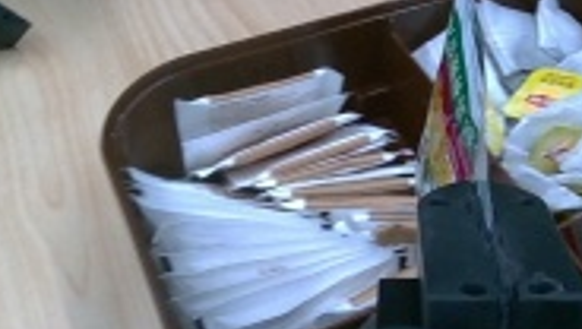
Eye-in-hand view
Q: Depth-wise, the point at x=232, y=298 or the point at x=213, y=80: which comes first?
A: point at x=232, y=298
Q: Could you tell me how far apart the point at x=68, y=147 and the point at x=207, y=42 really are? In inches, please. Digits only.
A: 3.6
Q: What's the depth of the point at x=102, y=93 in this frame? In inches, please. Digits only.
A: 14.3
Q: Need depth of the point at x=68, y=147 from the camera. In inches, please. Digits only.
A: 13.5
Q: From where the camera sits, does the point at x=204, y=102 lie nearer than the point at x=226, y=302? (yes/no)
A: no
